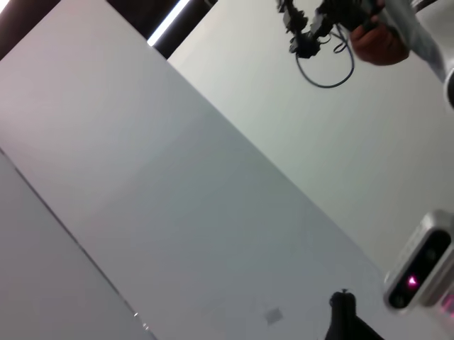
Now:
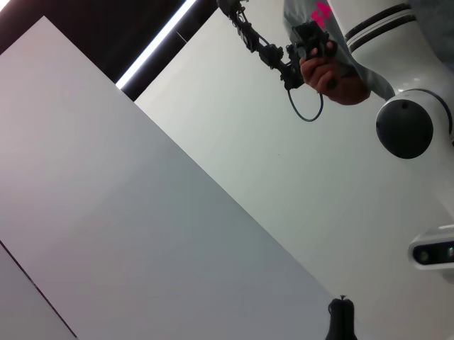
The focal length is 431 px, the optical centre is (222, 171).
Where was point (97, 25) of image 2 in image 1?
out of view
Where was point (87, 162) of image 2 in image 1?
[128, 128]
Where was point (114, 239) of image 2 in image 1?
[156, 203]
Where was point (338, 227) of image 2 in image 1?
[368, 196]
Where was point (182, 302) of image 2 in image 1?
[223, 266]
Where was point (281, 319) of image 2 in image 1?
[320, 284]
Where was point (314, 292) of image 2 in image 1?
[354, 258]
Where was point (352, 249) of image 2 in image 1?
[382, 218]
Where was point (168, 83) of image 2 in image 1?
[195, 49]
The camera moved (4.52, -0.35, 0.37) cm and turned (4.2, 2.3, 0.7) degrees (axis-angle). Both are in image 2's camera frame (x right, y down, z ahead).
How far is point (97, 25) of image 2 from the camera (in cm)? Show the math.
Same point in image 1: out of view, so can't triangulate
Depth ≈ 265.7 cm
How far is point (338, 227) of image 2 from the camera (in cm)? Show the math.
Same point in image 1: (368, 196)
Lens distortion: small
With the camera's turn undone = (368, 196) rotated by (-4.2, -2.3, -0.7) degrees = (350, 226)
Shift in x = 350 - 338 = 12 px
Pixels from centre = 350 - 222 = 128 px
Depth = (focal length · move right - pixels from centre · move ahead) / shift = (431 · 4.52 - 128 · 0.37) / 12 = (1948.12 - 47.36) / 12 = 1900.76 / 12 = 158.4 cm
